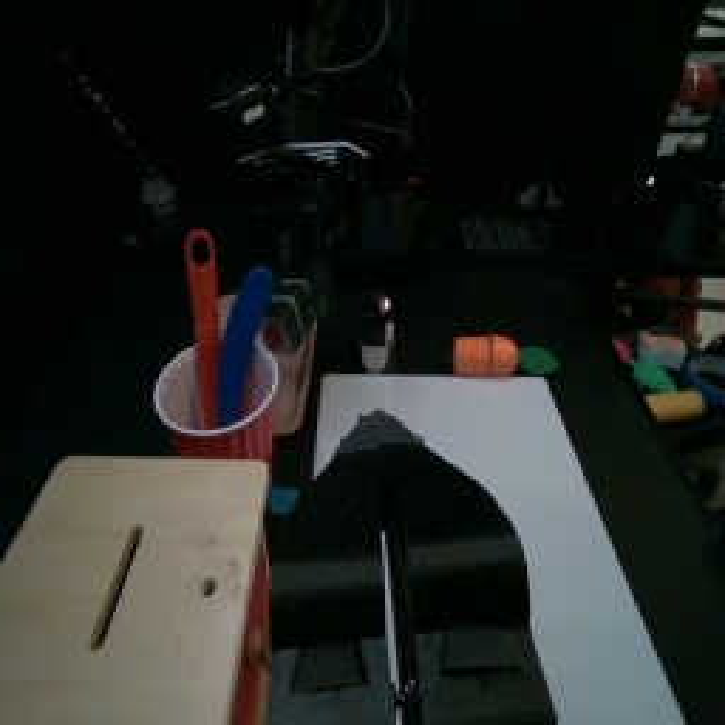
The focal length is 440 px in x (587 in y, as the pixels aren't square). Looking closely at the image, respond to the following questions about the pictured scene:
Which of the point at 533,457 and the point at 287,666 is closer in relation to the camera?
the point at 287,666

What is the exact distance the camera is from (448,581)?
7.2 centimetres

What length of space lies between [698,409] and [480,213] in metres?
0.423

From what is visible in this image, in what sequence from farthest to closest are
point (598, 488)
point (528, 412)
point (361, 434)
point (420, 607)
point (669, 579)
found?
point (528, 412), point (598, 488), point (669, 579), point (361, 434), point (420, 607)

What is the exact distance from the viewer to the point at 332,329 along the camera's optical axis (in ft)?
1.896

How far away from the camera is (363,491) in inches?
3.99

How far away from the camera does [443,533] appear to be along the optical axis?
0.263 feet

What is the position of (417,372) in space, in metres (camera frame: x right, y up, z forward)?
(0.065, -0.002, 0.522)

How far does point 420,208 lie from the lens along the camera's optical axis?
815 mm

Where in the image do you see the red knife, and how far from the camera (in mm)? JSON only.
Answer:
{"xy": [199, 284], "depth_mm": 369}

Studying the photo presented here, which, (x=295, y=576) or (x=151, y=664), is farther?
(x=151, y=664)

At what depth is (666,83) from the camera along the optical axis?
27.80 inches

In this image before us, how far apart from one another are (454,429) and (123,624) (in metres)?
0.328

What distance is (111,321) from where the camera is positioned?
615 mm

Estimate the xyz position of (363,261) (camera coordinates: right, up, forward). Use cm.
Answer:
(0.1, 12.0, 64.7)

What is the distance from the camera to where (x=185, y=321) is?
2.022 feet

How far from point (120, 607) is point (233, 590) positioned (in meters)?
0.060

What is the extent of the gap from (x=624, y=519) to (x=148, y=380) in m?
0.529
